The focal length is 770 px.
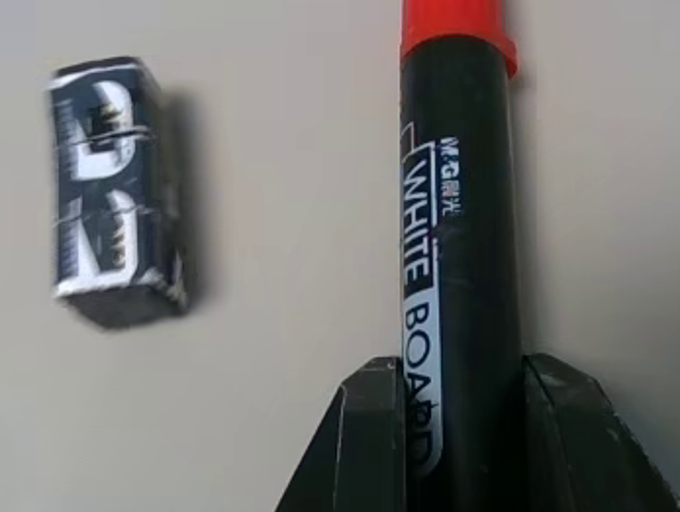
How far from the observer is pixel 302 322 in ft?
0.401

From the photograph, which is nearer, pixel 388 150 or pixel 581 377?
pixel 581 377

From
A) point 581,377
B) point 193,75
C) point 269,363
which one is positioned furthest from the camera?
point 193,75

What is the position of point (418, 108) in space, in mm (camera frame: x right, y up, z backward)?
(12, 22, -119)

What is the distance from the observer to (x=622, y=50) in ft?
0.437

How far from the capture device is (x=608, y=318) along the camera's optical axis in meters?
0.115

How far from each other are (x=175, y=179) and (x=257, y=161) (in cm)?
1.4

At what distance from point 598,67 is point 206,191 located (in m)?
0.070

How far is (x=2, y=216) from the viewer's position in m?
0.139

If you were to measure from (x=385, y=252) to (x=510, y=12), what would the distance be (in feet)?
0.165

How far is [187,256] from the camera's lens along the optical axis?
0.130m

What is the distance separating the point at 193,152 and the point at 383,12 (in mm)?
42

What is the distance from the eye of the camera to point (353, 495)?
8.3cm

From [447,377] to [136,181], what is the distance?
0.057 m

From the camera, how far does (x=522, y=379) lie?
10.5cm

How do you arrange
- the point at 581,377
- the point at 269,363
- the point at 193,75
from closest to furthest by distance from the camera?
the point at 581,377, the point at 269,363, the point at 193,75

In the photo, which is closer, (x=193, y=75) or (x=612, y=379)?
(x=612, y=379)

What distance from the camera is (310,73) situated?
5.52 inches

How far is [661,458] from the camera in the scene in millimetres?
108

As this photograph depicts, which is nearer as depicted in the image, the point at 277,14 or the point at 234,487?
the point at 234,487

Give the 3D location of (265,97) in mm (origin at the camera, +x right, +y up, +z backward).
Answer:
(-13, 27, -140)

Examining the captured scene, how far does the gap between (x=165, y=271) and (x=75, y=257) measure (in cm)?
1.3

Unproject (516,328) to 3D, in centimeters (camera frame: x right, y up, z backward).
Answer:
(2.5, -1.0, -10.7)
